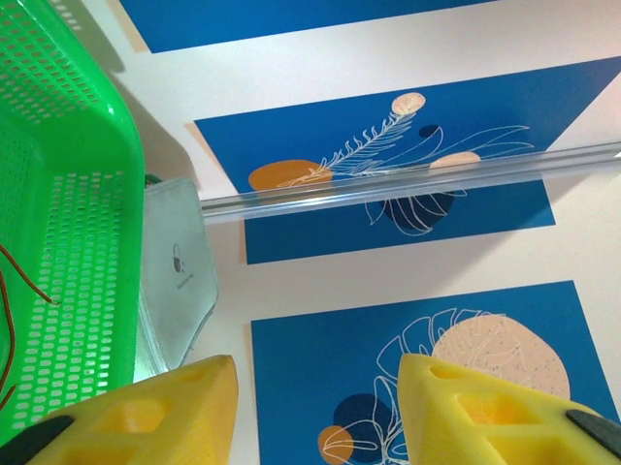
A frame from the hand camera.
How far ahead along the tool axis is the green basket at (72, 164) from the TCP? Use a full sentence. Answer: Counting only the direction the gripper points, the green basket at (72, 164) is ahead of the jaw tips by 31.7 cm.
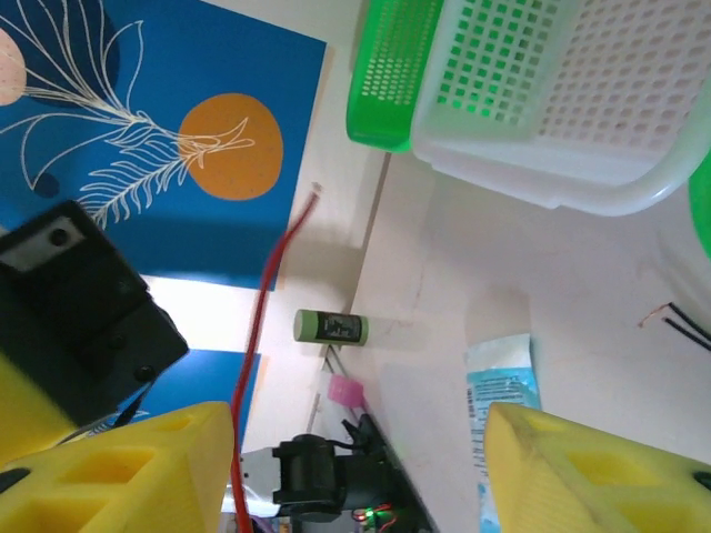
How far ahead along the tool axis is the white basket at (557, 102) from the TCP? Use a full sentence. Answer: Counting only the direction the gripper points, the white basket at (557, 102) is ahead of the jaw tips by 32.6 cm.
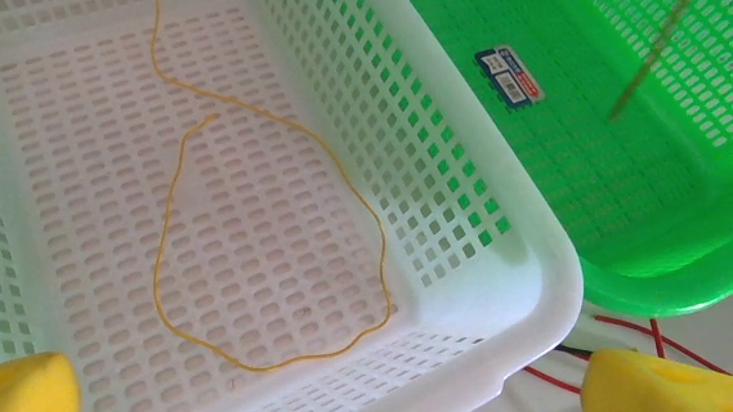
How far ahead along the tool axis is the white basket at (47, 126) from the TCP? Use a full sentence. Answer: Counting only the direction the gripper points, the white basket at (47, 126) is ahead of the jaw tips by 23.3 cm.
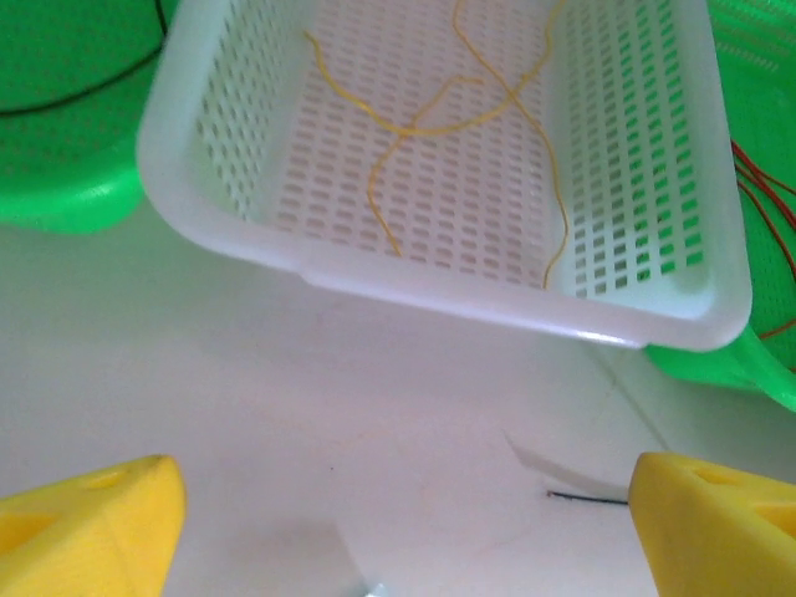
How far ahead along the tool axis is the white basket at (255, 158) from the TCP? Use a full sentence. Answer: Counting only the direction the gripper points, the white basket at (255, 158) is ahead of the jaw tips by 19.8 cm.
